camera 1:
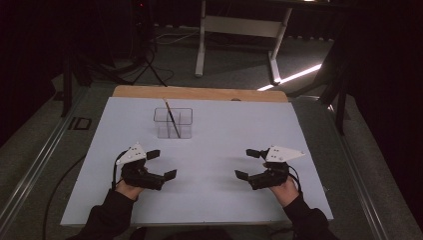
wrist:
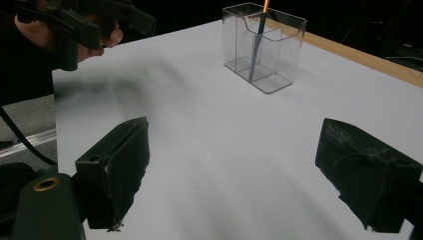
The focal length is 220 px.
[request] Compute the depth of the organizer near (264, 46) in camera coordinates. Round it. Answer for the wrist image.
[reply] 0.30 m.
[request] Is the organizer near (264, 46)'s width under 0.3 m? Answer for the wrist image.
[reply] Yes.
